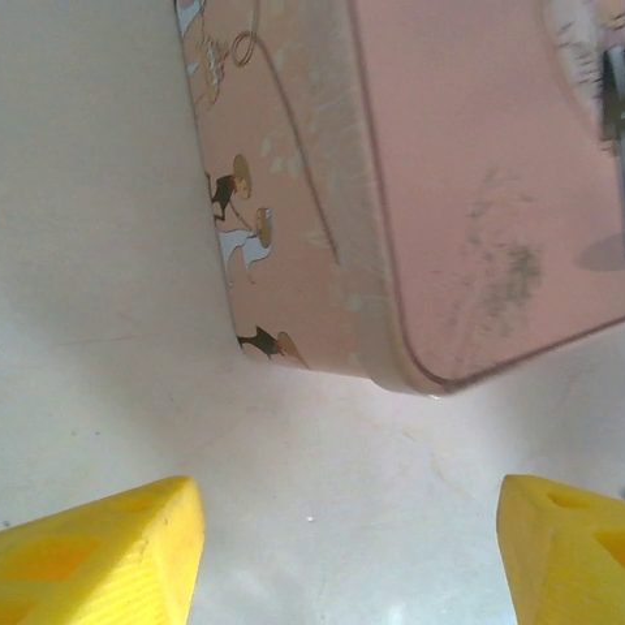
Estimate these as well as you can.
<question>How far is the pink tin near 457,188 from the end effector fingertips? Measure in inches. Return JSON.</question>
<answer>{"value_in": 3}</answer>
